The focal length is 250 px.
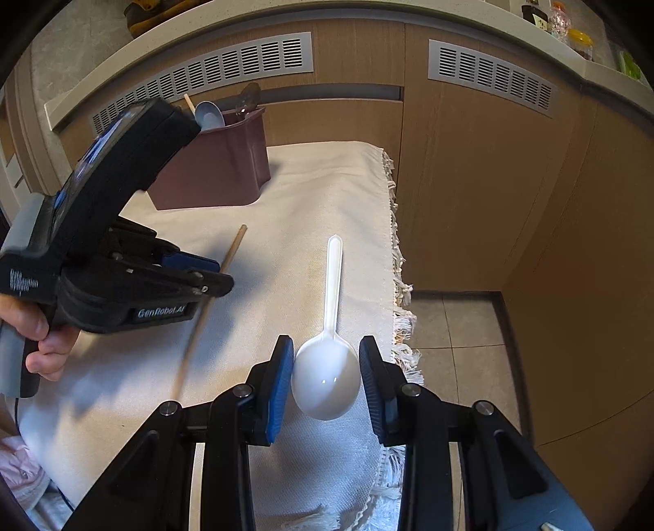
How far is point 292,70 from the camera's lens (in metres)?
0.32

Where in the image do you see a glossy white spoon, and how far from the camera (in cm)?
(327, 379), 12.0 cm

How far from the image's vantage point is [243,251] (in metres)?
0.23

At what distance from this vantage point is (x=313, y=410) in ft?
0.38

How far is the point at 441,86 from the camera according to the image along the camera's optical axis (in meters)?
0.31

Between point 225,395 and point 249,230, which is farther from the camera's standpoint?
point 249,230

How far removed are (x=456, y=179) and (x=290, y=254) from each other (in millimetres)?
413

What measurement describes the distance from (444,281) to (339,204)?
0.54m

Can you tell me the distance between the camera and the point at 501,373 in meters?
0.60

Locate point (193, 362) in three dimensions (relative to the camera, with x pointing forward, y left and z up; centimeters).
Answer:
(16.0, 9.7, -6.2)

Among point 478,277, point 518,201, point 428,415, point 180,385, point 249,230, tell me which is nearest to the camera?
point 428,415

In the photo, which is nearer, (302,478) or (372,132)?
(302,478)

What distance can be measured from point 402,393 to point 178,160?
316 mm

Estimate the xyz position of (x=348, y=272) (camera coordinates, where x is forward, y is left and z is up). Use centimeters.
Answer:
(20.1, -1.8, 0.4)

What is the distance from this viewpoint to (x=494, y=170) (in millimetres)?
402

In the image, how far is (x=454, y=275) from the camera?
2.158ft

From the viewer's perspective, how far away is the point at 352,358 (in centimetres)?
12.8

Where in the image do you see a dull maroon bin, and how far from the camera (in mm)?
[221, 167], 248 mm

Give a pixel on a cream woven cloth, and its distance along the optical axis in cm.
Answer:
(285, 196), 29.2 cm

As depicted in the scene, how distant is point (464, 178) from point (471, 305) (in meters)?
0.51

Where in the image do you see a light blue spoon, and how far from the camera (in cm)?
[209,115], 25.4 cm

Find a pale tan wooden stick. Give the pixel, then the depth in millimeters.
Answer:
(200, 326), 179 millimeters
